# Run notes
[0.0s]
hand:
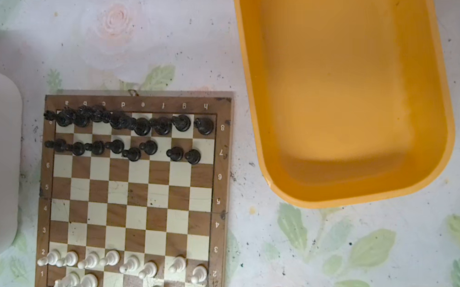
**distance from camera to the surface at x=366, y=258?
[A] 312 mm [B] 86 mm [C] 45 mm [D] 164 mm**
A

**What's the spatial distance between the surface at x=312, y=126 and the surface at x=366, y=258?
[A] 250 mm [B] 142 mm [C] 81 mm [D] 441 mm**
B

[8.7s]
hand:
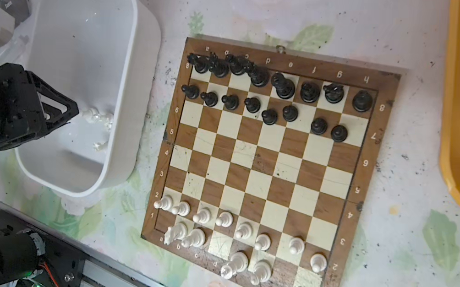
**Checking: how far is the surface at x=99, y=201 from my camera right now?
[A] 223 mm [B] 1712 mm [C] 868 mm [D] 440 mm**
D

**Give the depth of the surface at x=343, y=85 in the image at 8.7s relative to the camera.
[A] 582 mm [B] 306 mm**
B

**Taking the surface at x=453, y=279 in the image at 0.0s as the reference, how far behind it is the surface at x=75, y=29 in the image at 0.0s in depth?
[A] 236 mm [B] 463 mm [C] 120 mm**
C

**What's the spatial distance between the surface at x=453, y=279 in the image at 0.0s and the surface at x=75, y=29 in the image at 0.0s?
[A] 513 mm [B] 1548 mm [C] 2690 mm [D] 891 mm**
A

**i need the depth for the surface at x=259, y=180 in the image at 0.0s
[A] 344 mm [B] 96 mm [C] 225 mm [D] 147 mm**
A

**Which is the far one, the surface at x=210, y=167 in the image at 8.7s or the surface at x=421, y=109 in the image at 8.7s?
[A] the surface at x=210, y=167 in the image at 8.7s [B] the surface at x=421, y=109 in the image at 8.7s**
A

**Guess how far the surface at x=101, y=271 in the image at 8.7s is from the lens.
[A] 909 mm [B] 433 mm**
B

